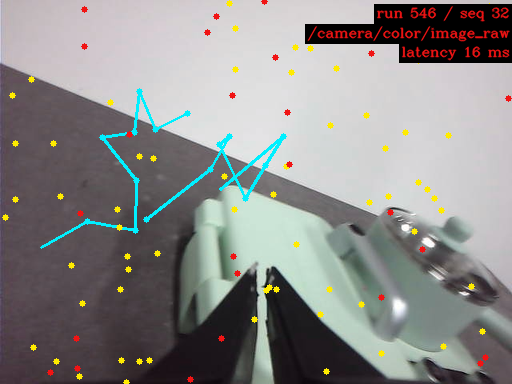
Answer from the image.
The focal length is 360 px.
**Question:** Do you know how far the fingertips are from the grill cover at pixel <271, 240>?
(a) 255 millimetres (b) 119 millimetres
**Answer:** a

